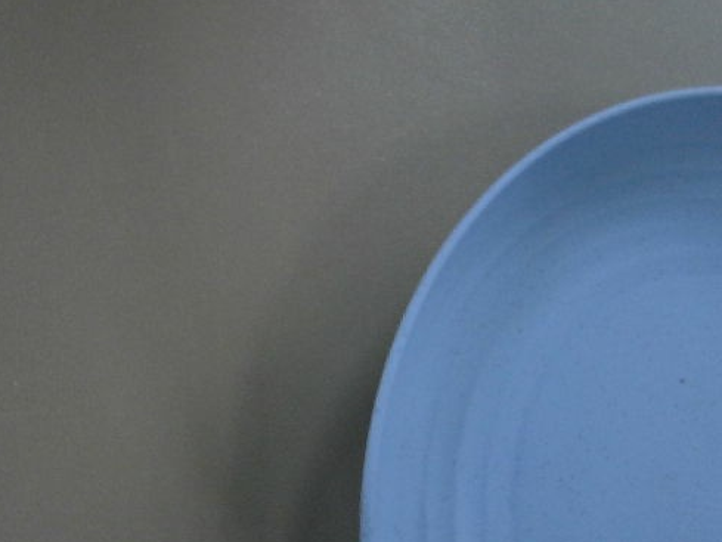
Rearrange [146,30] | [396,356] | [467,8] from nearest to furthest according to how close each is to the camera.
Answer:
1. [396,356]
2. [146,30]
3. [467,8]

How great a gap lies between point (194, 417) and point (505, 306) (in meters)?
0.08

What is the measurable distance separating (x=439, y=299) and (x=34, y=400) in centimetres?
9.9

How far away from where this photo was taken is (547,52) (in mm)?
212

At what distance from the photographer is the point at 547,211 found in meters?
0.18

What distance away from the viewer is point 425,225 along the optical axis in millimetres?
191

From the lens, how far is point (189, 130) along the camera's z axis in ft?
0.60

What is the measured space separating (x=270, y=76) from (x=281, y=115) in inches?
0.47

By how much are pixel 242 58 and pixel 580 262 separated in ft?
0.35

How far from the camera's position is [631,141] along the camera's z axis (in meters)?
0.18

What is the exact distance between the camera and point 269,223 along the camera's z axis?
0.18m

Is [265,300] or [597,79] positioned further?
[597,79]

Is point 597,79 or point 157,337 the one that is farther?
point 597,79

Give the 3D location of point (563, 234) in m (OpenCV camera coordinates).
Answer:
(0.054, -0.010, 0.184)

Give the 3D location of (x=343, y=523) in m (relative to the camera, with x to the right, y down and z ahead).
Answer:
(-0.004, 0.062, 0.169)

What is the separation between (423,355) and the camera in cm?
16.8

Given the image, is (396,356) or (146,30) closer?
(396,356)

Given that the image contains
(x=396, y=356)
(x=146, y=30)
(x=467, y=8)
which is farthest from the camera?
(x=467, y=8)

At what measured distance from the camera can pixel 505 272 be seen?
0.583ft

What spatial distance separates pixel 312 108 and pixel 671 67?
0.12 metres

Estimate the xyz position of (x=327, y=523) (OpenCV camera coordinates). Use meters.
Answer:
(-0.008, 0.062, 0.168)

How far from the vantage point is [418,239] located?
0.620 ft

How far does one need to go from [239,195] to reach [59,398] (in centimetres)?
6.7
